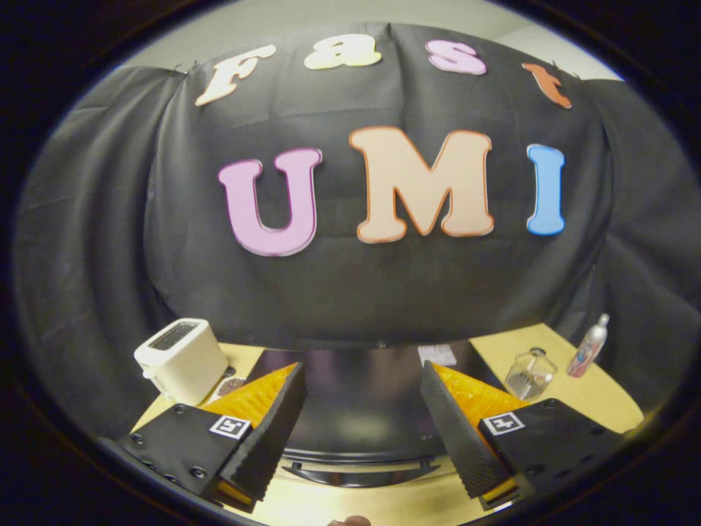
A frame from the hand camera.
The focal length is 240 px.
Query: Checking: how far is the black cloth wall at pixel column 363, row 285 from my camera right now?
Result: Approx. 60.6 centimeters
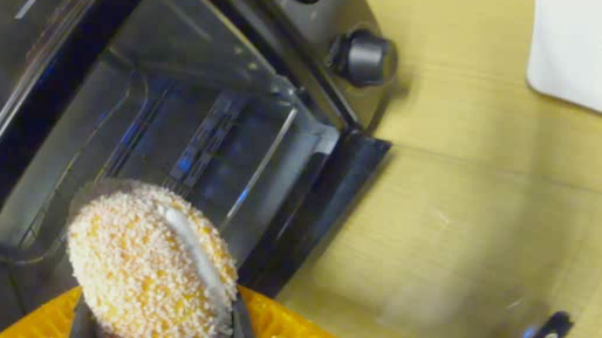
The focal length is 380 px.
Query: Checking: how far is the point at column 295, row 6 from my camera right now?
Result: Approx. 15.8 centimeters
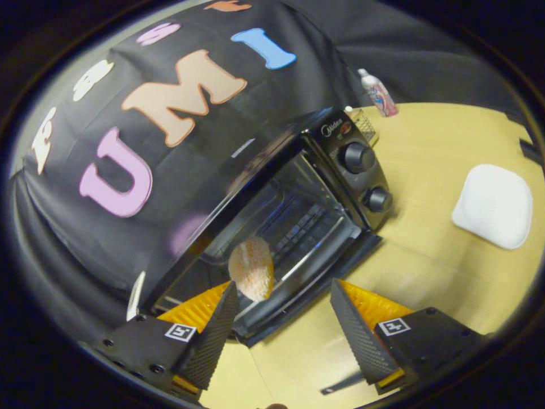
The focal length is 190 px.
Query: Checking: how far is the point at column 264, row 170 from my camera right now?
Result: Approx. 14.9 centimeters
